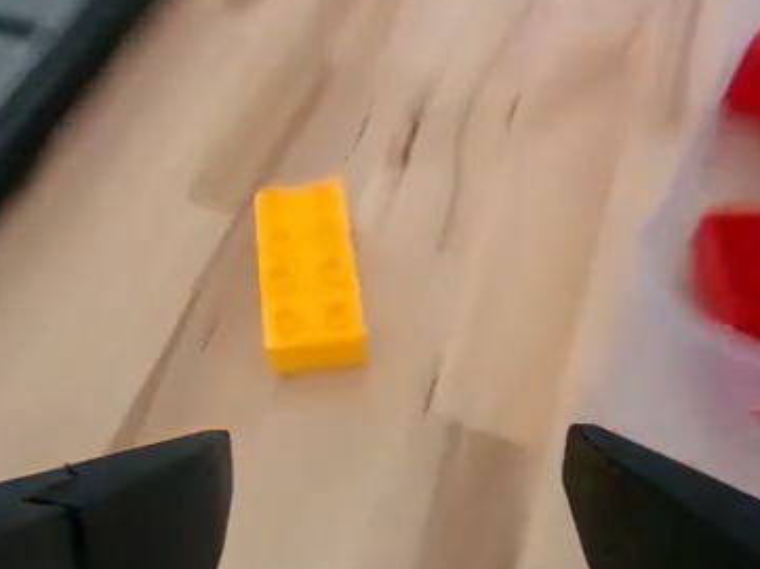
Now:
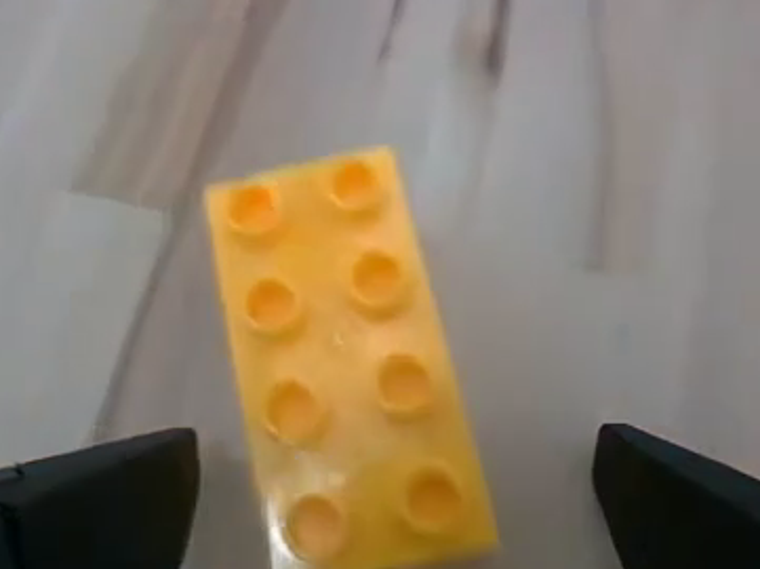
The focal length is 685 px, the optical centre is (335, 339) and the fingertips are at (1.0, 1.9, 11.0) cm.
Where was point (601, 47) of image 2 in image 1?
[458, 157]
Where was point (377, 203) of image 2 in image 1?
[332, 204]
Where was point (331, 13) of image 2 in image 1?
[326, 133]
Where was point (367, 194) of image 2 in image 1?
[328, 200]
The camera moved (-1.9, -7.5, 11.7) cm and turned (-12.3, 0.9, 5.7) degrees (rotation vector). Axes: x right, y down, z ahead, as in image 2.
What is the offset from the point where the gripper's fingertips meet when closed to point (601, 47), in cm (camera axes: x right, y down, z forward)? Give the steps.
Match in image 1: (458, 157)
Lens distortion: small
Corrected for the turn = (458, 157) rotated by (12.3, -0.9, -5.7) degrees = (429, -24)
Shift in x = 429 - 601 = -172 px
Pixels from centre = 429 - 335 = 94 px
Depth = (focal length * move right - pixels from centre * move ahead) / shift = (685 * (-1.9) - 94 * 11.7) / (-172) = (-1301.5 - 1099.8) / (-172) = -2401.3 / (-172) = 14.0 cm
Right of the camera = (x - centre x) * depth / focal length = (601 - 335) * 14.0 / 685 = 5.4 cm
Down from the camera = (y - centre y) * depth / focal length = (47 - 339) * 14.0 / 685 = -6.0 cm
Offset = (right, down, depth) - fingertips = (5.4, -6.0, 14.0) - (1.0, 1.9, 11.0) = (4.4, -7.9, 3.0) cm
Between the fingers? no
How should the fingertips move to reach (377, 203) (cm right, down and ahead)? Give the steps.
Match in image 1: (332, 204)
Lens distortion: small
Corrected for the turn = (332, 204) rotated by (12.3, -0.9, -5.7) degrees = (299, 44)
Shift in y = 44 - 203 = -159 px
Pixels from centre = 44 - 339 = -295 px
Depth = (focal length * move down - pixels from centre * move ahead) / shift = (685 * (-7.5) - (-295) * 11.7) / (-159) = (-5137.5 - (-3451.5)) / (-159) = -1686 / (-159) = 10.6 cm
Right of the camera = (x - centre x) * depth / focal length = (377 - 335) * 10.6 / 685 = 0.6 cm
Down from the camera = (y - centre y) * depth / focal length = (203 - 339) * 10.6 / 685 = -2.1 cm
Offset = (right, down, depth) - fingertips = (0.6, -2.1, 10.6) - (1.0, 1.9, 11.0) = (-0.4, -4.0, -0.4) cm
Between the fingers? no
